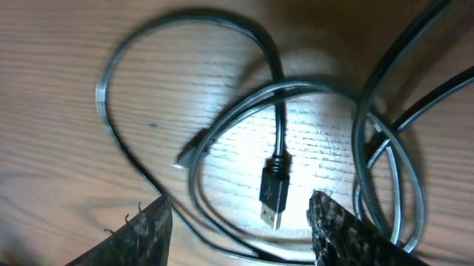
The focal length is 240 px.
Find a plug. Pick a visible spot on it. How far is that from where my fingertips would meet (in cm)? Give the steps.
Where the fingertips would meet: pixel (234, 220), depth ≈ 9.5 cm
Plug: pixel (275, 180), depth ≈ 12.8 cm
Ahead = object depth − fingertip depth = 12.8 − 9.5 = 3.3 cm
Right of the fingertips ≈ 2.2 cm
Down from the fingertips ≈ -0.9 cm
Total distance = √(ahead² + right² + down²) = √(3.3² + 2.2² + (-0.9)²) = 4.1 cm
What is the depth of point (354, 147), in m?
0.111
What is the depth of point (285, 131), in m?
0.121
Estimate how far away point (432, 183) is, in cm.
11.2
